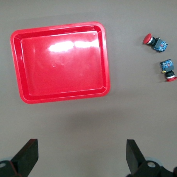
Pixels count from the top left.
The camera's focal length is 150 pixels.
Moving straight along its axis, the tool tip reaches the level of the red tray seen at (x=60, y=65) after 40cm.
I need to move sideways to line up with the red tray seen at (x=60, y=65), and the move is 11cm left.
